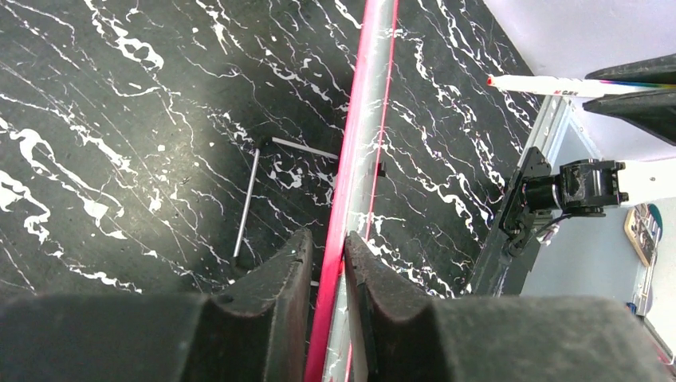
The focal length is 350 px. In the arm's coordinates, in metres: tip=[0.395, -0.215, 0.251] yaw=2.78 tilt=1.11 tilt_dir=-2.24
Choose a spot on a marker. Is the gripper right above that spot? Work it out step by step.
Marker: pixel (543, 85)
Spot straight below the gripper: (209, 240)
Offset right in the image: about 0.121 m
Offset up in the image: about 0.085 m
Image right, in the arm's axes = (cos(yaw), sin(yaw)) = (cos(2.78), sin(2.78)) = (-0.935, 0.354)
Image up, in the arm's axes = (-sin(yaw), cos(yaw)) = (-0.354, -0.935)
Move = offset right * image right + offset up * image up = 0.121 * (-0.935, 0.354) + 0.085 * (-0.354, -0.935) = (-0.143, -0.037) m
Goal = tip + move = (0.395, -0.215) + (-0.143, -0.037) = (0.252, -0.252) m
Length of the move = sqrt((-0.143)^2 + (-0.037)^2) = 0.148 m
Lined up (within 0.02 m)? 0.148 >= 0.02, so no
